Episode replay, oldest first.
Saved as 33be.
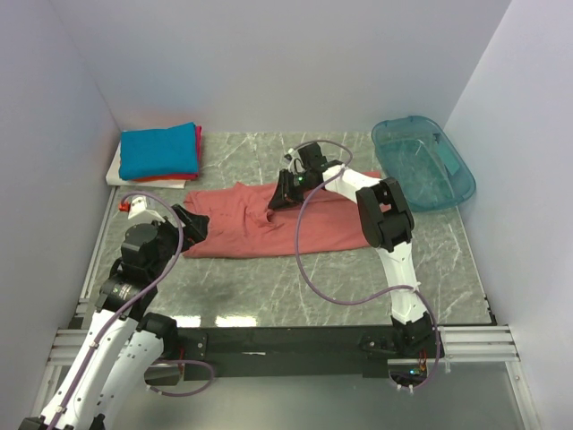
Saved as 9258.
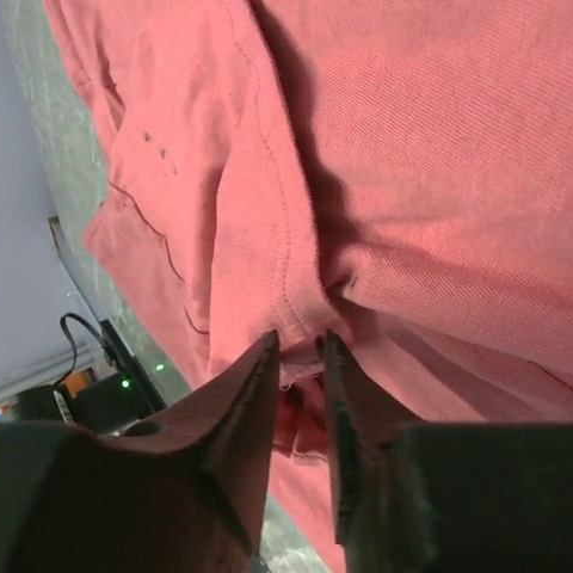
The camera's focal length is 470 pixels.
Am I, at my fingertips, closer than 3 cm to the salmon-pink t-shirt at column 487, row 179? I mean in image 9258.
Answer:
Nope.
